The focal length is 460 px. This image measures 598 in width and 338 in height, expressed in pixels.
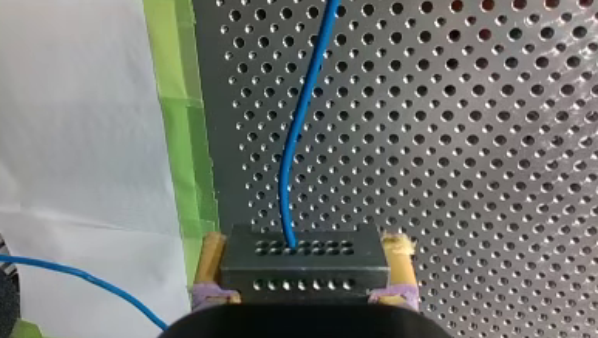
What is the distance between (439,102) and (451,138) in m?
0.03

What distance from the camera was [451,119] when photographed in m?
0.36

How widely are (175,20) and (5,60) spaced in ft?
0.60

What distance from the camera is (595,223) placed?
37.5cm

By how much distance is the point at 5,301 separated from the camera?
1.933ft

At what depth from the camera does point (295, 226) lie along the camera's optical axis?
0.44 metres

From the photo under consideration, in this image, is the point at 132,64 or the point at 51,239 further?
the point at 51,239

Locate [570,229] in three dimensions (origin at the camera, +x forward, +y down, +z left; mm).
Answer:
(382, 50, -223)

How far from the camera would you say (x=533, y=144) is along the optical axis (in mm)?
356

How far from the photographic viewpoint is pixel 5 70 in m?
0.44

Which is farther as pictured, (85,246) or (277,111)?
(85,246)

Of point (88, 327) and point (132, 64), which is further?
point (88, 327)

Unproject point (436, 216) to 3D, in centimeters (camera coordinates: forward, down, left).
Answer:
(40.3, 4.2, -11.9)

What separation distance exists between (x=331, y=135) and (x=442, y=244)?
14.2cm

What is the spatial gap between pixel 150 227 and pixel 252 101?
0.19 meters

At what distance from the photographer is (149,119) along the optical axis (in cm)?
42.1

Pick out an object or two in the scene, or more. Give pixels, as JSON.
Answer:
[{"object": "blue cable", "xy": [295, 130]}, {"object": "black connector", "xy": [303, 272]}]

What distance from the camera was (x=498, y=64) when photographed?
0.33 metres
